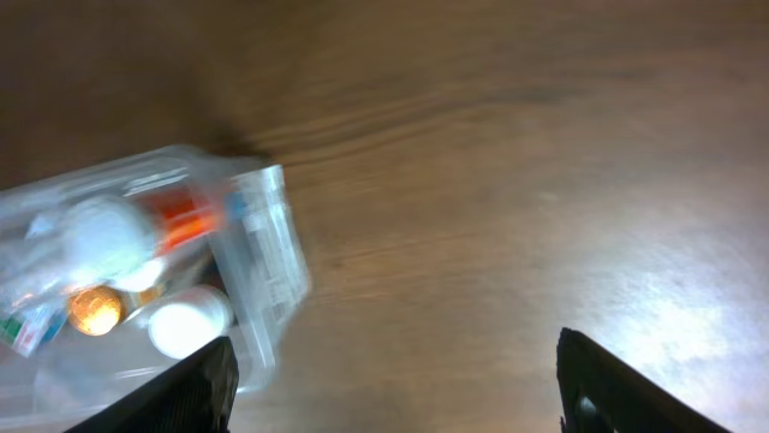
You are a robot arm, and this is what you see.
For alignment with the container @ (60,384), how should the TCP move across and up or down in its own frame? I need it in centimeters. 30.3 cm to the left, then 22.5 cm down
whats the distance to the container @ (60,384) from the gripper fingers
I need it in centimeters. 42.3 cm
